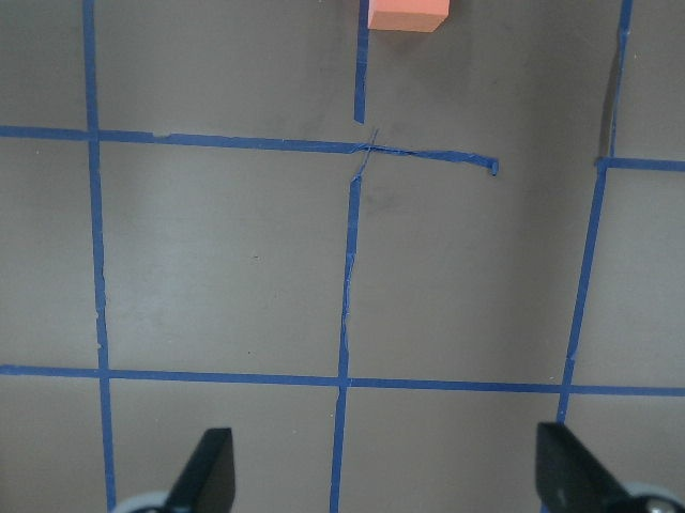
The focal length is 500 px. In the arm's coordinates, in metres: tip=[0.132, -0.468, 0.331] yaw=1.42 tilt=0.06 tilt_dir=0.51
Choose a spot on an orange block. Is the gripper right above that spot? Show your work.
Orange block: pixel (426, 16)
Where the gripper would land: (346, 265)
Error right in the picture ≈ 0.067 m
Error up in the picture ≈ 0.211 m
Picture right, in the arm's axes = (cos(yaw), sin(yaw)) = (cos(1.42), sin(1.42)) = (0.150, 0.989)
Picture up, in the arm's axes = (-sin(yaw), cos(yaw)) = (-0.989, 0.150)
Move = error right * picture right + error up * picture up = 0.067 * (0.150, 0.989) + 0.211 * (-0.989, 0.150) = (-0.199, 0.098) m
Target = tip + move = (0.132, -0.468) + (-0.199, 0.098) = (-0.067, -0.370) m
Distance to move = sqrt((-0.199)^2 + 0.098^2) = 0.222 m
Lined up (within 0.02 m)? 0.222 >= 0.02, so no
